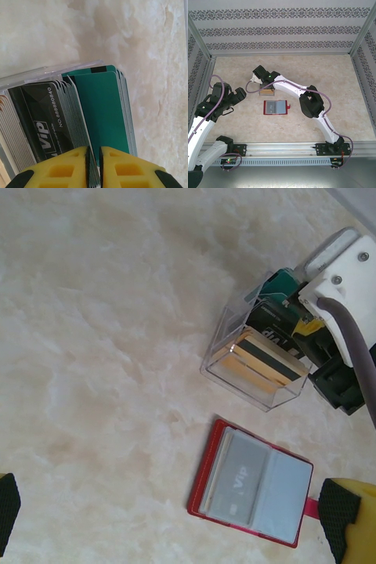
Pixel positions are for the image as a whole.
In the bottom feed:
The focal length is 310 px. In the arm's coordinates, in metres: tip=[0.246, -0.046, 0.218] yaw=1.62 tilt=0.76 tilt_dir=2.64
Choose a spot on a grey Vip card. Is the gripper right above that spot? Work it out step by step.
Grey Vip card: pixel (238, 474)
Spot straight below the gripper: (65, 451)
Gap right in the picture ≈ 0.183 m
Gap up in the picture ≈ -0.028 m
Picture right, in the arm's axes = (cos(yaw), sin(yaw)) = (cos(1.62), sin(1.62)) = (-0.049, 0.999)
Picture up, in the arm's axes = (-sin(yaw), cos(yaw)) = (-0.999, -0.049)
Move = gap right × picture right + gap up × picture up = 0.183 × (-0.049, 0.999) + (-0.028) × (-0.999, -0.049) = (0.019, 0.184) m
Target = tip + move = (0.246, -0.046) + (0.019, 0.184) = (0.265, 0.138) m
Length of the move = √(0.019² + 0.184²) = 0.185 m
Lined up (within 0.02 m)? 0.185 ≥ 0.02, so no
